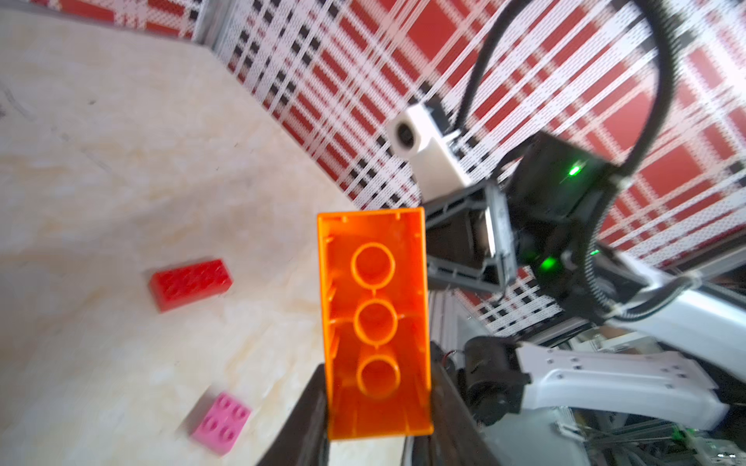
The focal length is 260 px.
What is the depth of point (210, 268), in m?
0.280
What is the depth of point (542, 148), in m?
0.216
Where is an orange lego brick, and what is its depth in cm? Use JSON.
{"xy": [371, 245], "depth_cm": 7.9}
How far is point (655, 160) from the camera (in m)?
0.482
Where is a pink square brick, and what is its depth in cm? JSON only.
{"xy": [226, 418], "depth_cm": 22.0}
